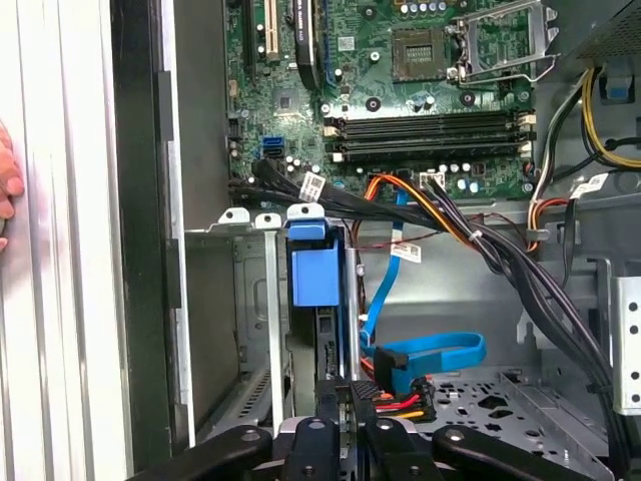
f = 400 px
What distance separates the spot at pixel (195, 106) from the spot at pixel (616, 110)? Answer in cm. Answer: 32.6 cm.
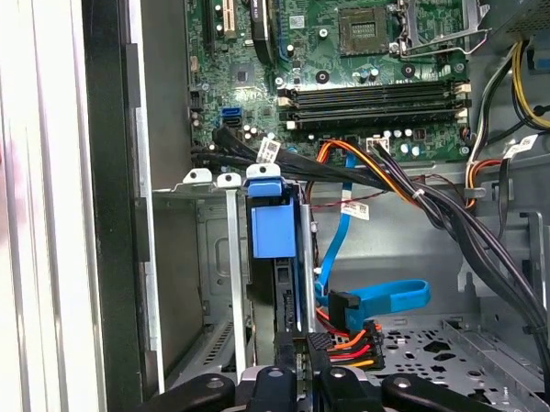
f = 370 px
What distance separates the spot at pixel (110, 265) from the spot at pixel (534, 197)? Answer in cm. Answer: 25.8 cm.
